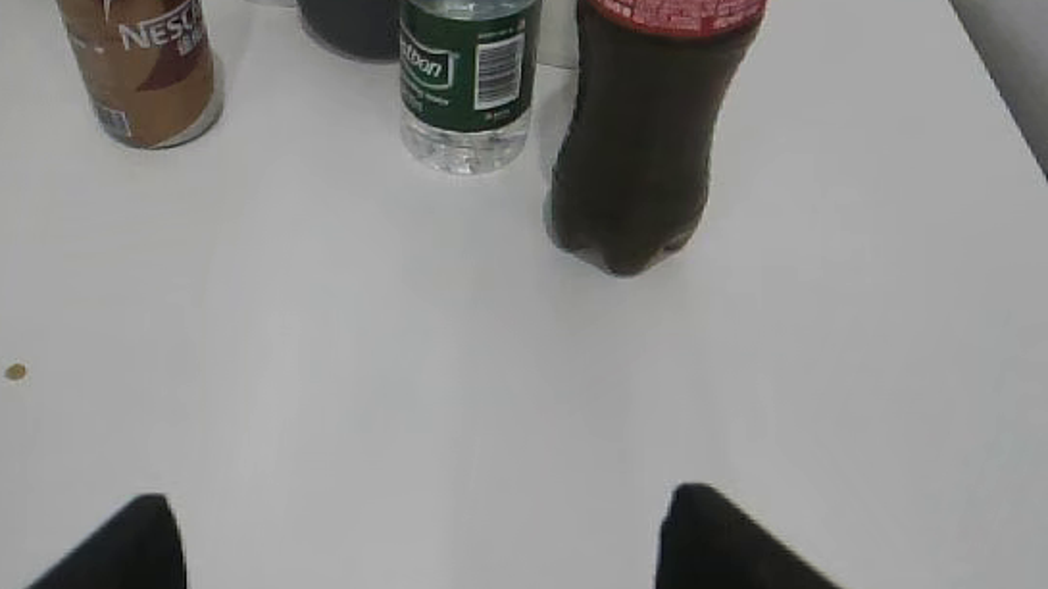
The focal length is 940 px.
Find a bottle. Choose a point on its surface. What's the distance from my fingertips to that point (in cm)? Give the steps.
Where the fingertips would meet: pixel (427, 565), depth ≈ 12.1 cm
Bottle: pixel (468, 8), depth ≈ 34.2 cm
Ahead = object depth − fingertip depth = 34.2 − 12.1 = 22.1 cm
Right of the fingertips ≈ 1.2 cm
Down from the fingertips ≈ -15.5 cm
Total distance = √(ahead² + right² + down²) = √(22.1² + 1.2² + (-15.5)²) = 27.0 cm
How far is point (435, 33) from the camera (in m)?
0.351
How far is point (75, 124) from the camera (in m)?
0.429
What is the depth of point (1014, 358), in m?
0.342
